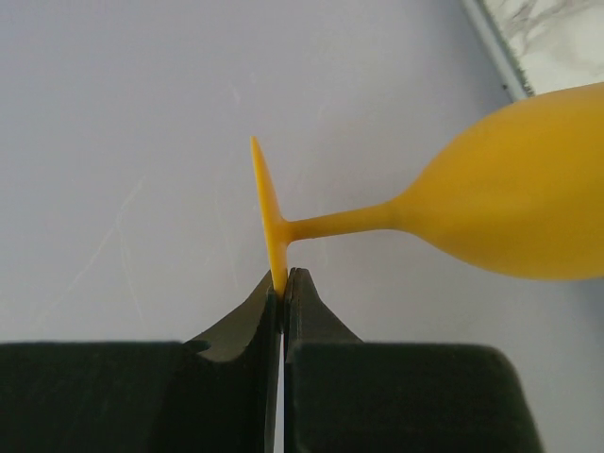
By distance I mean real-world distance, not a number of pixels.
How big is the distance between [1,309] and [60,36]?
0.179 m

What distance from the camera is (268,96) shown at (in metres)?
0.285

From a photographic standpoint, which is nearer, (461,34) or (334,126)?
(334,126)

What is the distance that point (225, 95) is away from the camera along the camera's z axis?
0.273m

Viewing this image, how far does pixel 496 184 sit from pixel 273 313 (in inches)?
3.61

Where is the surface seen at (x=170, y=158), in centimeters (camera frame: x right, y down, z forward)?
(-9.0, -4.9, 24.6)

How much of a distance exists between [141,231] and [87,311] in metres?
0.054

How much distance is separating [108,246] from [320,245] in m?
0.136

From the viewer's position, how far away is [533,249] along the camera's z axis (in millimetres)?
133

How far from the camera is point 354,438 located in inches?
1.14

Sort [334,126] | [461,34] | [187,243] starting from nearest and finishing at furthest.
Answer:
[187,243]
[334,126]
[461,34]

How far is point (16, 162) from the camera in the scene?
215 mm

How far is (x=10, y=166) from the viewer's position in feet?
0.701

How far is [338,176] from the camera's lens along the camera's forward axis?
28.7cm

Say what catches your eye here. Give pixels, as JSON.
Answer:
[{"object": "yellow wine glass", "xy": [491, 209]}]

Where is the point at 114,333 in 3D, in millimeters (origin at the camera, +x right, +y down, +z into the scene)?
(-108, 58, 209)

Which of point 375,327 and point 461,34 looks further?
point 461,34

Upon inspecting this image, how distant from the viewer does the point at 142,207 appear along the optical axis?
0.232 m
